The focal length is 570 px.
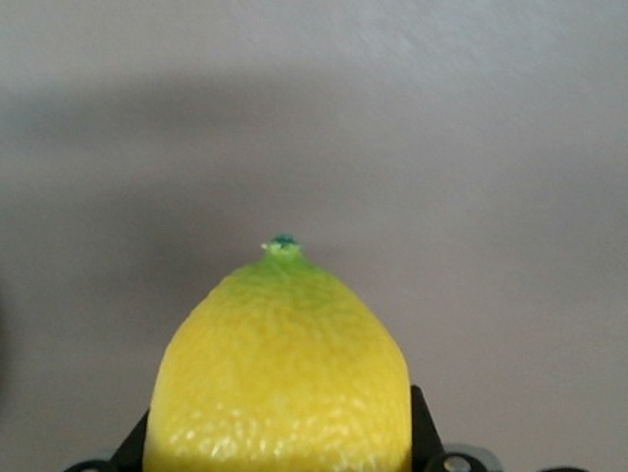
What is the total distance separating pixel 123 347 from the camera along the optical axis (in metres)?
0.34

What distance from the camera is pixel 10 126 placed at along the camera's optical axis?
11.79 inches

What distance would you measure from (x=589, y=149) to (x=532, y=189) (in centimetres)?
3.7

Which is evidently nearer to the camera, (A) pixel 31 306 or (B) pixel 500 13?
(B) pixel 500 13

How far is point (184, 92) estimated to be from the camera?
0.963 feet

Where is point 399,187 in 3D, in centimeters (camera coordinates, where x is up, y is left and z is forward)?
(2.7, -4.7, 30.7)

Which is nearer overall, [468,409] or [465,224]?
[465,224]

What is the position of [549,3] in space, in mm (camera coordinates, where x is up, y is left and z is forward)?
(119, -121, 278)

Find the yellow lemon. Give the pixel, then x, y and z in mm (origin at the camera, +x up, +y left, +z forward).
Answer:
[278,414], at (-31, 6, 100)

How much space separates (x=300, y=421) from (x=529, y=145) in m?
0.25

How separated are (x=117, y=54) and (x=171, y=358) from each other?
220 mm

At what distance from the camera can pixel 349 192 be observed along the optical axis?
1.011 feet

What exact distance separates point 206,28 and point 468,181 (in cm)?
16.0

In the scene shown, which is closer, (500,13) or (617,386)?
(500,13)

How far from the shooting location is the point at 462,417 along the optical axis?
349 millimetres

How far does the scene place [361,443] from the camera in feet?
0.34

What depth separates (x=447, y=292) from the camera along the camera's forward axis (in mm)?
325

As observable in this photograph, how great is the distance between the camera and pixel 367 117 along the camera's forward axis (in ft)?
0.97
